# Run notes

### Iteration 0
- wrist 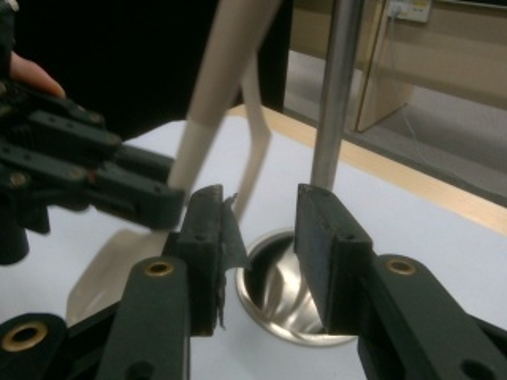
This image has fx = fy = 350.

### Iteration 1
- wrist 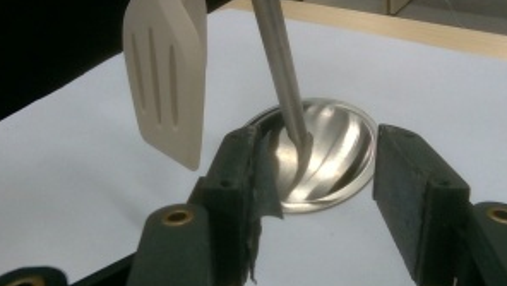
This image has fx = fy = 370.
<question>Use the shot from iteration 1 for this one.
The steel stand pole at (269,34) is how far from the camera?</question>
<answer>I'd say 10.4 in.</answer>
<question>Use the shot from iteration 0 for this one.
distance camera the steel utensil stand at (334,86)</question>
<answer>I'd say 9.1 in.</answer>
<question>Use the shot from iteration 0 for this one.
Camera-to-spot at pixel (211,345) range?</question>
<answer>Close to 11.9 in.</answer>
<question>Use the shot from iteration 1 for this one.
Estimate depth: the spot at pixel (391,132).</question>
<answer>3.6 in from the camera.</answer>
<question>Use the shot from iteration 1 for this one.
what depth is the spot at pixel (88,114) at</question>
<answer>The depth is 19.3 in.</answer>
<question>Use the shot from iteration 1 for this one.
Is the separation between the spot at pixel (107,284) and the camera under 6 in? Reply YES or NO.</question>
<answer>YES</answer>
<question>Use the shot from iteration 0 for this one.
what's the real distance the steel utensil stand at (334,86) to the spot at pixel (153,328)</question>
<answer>Approximately 8.3 in.</answer>
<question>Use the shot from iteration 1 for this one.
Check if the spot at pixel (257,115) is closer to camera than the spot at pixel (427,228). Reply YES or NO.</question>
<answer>NO</answer>
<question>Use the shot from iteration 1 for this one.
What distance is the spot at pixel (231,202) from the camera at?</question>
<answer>The spot at pixel (231,202) sits about 2.9 in away.</answer>
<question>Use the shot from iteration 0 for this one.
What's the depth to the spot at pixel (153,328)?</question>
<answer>The depth is 2.1 in.</answer>
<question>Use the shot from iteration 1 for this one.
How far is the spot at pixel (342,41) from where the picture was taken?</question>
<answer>I'd estimate 18.7 in.</answer>
